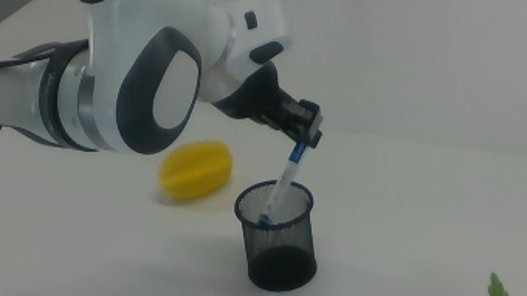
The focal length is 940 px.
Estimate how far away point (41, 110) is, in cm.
85.6
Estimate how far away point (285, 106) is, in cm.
97.7
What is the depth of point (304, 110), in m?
0.973
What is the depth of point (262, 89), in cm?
94.8
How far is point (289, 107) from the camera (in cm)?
97.6
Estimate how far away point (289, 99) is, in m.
0.978
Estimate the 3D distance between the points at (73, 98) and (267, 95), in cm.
21.9
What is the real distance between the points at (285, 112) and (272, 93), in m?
0.029
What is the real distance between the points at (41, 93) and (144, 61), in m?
0.112
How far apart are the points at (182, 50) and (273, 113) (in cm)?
19.8
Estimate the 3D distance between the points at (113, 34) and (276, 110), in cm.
23.4
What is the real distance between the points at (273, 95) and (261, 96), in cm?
1.7
